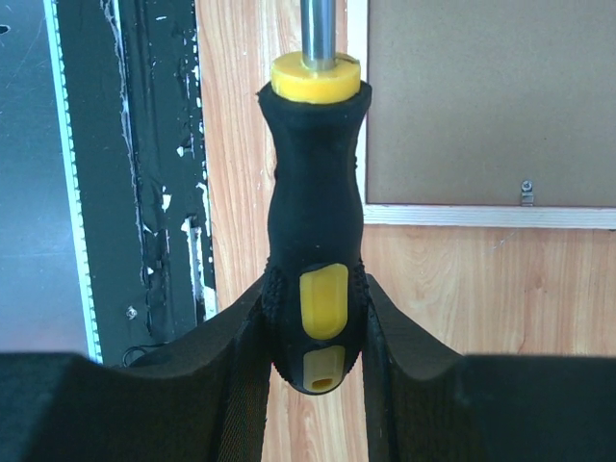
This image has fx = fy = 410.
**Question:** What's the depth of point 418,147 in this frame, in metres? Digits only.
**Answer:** 0.297

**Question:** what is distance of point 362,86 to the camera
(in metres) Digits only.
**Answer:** 0.077

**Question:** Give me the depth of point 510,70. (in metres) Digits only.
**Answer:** 0.275

